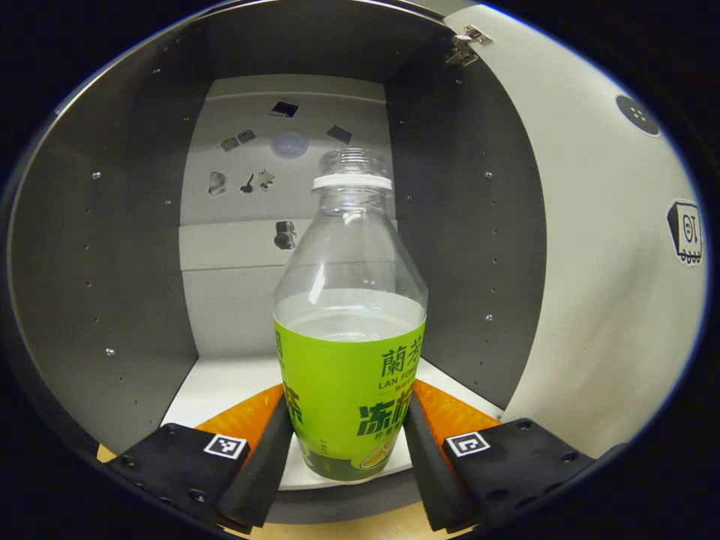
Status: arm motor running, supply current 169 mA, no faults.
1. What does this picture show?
A robot gripper holds an uncapped clear plastic bottle with a green label in front of an open cabinet.
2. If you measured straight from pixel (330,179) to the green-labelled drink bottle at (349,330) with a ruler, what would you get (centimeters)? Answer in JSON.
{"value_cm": 7.0}
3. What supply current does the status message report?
169 mA
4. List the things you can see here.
Bottle, gripper fingers, cabinet, open door, stickers, square markers
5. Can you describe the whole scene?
A clear bottle with a bright green label sits between the two fingers of a gripper, which have orange parts and small black-and-white markers. Behind it is a cabinet interior with dark grey sides and a pale back with several small dark pictures or stickers on it. A pale door stands open on the right.
